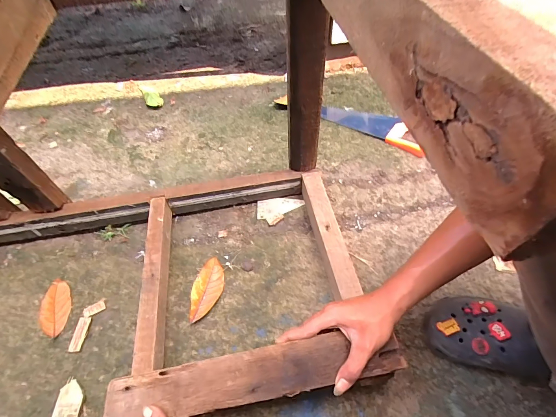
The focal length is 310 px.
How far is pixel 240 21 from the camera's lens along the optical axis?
46.44 inches

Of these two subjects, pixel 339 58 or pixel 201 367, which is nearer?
pixel 201 367

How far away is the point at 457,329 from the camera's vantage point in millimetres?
446

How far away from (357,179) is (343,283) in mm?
297

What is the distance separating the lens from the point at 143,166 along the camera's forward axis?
0.768 meters

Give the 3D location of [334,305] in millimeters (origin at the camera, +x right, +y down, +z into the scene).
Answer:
(74, 129, 403)

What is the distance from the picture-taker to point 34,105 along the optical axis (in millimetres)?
950

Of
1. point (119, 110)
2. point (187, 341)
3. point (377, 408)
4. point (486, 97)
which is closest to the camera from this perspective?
point (486, 97)

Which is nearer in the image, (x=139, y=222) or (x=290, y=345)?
(x=290, y=345)

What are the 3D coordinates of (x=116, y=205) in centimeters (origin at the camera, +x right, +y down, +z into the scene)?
(-32.8, -0.6, 62.1)

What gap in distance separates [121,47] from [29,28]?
98.6 centimetres

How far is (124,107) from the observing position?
3.013ft

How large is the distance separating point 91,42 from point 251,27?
0.622 m

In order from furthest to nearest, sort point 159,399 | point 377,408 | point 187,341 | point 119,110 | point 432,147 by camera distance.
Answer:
point 119,110, point 187,341, point 377,408, point 159,399, point 432,147

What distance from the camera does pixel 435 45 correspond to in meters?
0.157

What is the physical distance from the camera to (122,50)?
1110 mm

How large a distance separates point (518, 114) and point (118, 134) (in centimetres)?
93.0

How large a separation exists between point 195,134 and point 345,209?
457 mm

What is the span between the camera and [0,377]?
49.2 centimetres

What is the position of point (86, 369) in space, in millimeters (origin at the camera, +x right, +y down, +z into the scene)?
(-305, 257, 487)

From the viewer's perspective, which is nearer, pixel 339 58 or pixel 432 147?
pixel 432 147

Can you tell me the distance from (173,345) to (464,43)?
540 mm

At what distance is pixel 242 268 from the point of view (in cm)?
58.2
